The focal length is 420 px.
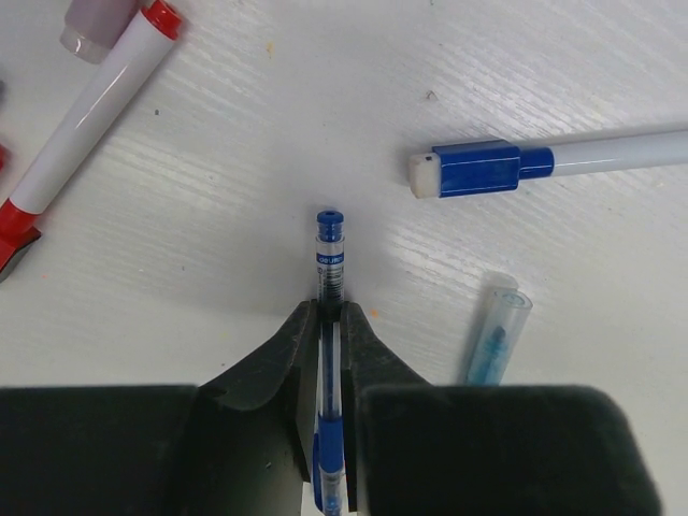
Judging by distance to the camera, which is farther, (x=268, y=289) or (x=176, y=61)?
(x=268, y=289)

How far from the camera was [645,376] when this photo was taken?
0.560ft

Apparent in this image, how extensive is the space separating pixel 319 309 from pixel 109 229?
2.86 inches

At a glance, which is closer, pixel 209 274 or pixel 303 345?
pixel 303 345

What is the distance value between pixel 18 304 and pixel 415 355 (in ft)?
0.471

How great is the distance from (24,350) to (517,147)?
0.184 metres

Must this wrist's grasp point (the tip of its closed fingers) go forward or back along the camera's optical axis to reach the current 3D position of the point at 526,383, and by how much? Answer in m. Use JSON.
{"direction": "forward", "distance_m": 0.021}

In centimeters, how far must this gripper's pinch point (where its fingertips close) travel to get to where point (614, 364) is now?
11.7

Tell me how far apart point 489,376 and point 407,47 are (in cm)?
11.9

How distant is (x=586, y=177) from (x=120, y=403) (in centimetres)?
14.0

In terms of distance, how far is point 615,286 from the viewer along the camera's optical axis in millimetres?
150

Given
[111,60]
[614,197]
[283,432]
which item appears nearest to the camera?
[283,432]

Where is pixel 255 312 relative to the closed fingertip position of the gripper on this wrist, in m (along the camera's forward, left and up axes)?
(0.001, 0.027, -0.001)

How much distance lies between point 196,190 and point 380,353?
77mm

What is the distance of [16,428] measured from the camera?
0.105 ft

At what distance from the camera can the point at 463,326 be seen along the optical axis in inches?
6.13

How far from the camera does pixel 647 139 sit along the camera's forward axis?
12.3 cm

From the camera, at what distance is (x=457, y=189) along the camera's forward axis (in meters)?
0.120

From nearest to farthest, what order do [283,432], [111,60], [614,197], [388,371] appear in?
[283,432] → [388,371] → [111,60] → [614,197]

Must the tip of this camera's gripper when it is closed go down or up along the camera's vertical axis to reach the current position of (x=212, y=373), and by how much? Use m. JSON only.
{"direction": "down", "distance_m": 0.026}

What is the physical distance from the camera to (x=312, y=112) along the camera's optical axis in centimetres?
11.9

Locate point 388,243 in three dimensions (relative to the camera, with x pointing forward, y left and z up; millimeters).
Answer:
(139, -14, 7)

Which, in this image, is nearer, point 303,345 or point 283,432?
point 283,432

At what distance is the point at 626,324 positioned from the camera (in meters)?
0.158

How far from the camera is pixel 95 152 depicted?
12.2cm

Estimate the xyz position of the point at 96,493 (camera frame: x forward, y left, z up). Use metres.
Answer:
(0.029, 0.018, -0.016)

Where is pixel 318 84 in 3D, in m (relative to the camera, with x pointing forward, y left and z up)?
(0.116, 0.008, 0.050)
